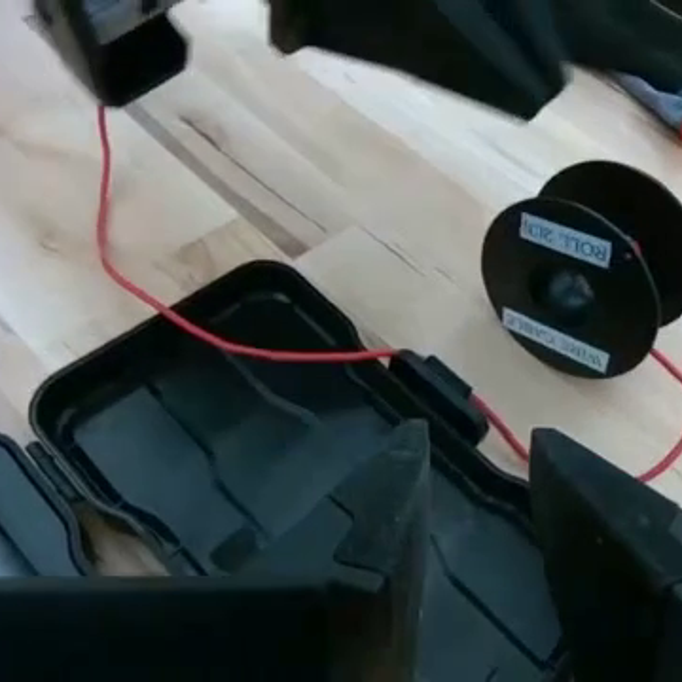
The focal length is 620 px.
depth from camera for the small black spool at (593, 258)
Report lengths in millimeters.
~188 millimeters

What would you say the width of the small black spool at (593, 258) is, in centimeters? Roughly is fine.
~7 centimeters

